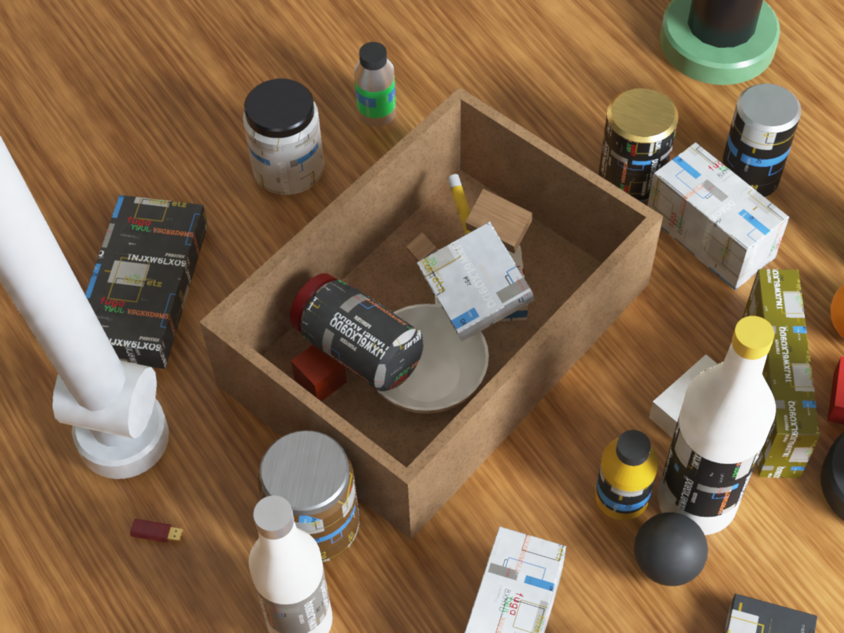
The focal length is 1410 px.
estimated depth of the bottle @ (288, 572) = 1.15 meters
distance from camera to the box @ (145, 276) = 1.45 meters
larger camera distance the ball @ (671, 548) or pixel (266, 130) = pixel (266, 130)
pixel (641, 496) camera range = 1.30 meters
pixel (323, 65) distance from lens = 1.66 meters
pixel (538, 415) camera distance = 1.40 meters
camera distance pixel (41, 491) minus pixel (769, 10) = -0.28 meters
